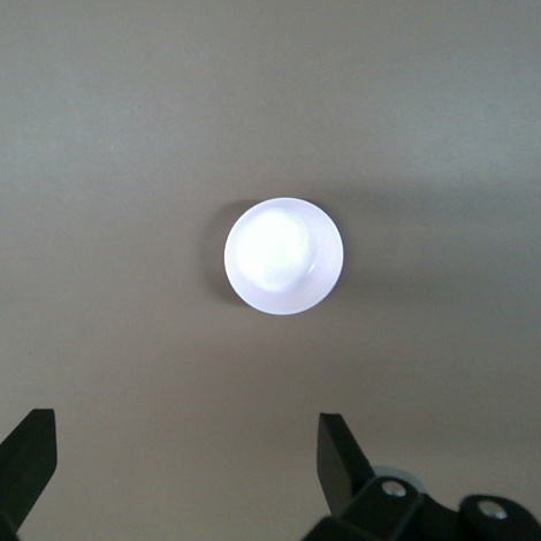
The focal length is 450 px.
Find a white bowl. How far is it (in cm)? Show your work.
Pixel: (284, 253)
Opposite edges: (241, 298), (325, 214)
Apparent size = √((325 - 241)² + (298 - 214)²) = 119 px
Physical size ≈ 12.3 cm
Depth = focal length × physical size / apparent size = 450 × 12.3 / 119 = 46.5 cm
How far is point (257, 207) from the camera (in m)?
0.452
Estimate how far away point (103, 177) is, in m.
0.475
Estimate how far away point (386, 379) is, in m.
0.519
